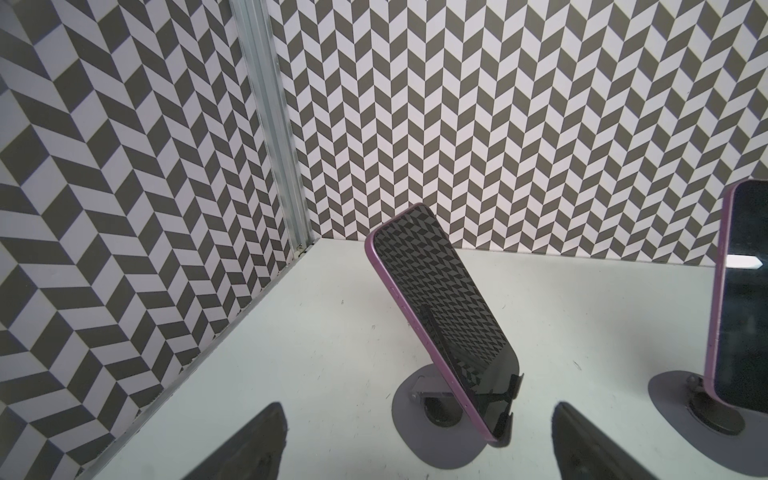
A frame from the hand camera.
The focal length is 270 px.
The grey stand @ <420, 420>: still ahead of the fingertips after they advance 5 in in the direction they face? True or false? false
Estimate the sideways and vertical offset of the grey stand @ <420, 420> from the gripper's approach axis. right by 0.3 in, down by 4.9 in
